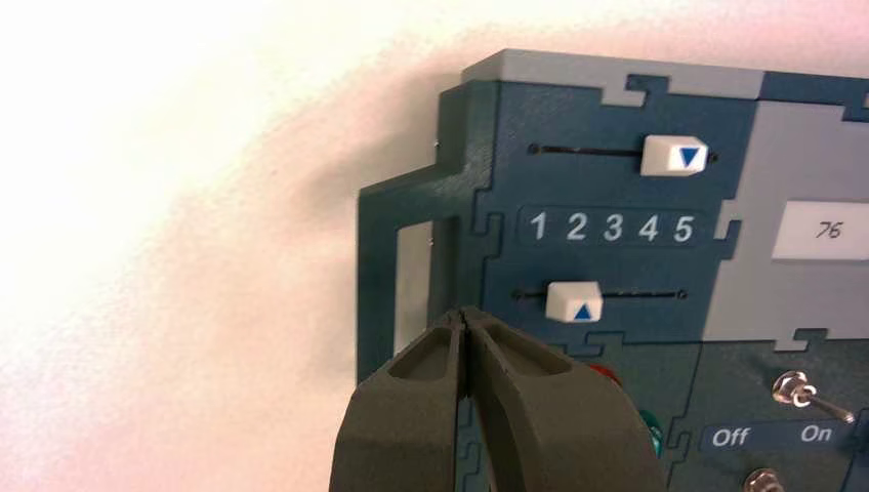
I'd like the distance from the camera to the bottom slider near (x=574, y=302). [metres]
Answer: 0.162
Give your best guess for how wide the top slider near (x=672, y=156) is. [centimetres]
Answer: 1.4
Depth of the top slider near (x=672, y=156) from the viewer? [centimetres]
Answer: 14.8
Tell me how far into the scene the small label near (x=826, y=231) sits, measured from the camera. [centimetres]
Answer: 18.5
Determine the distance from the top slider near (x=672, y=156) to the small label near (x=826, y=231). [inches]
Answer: 3.8
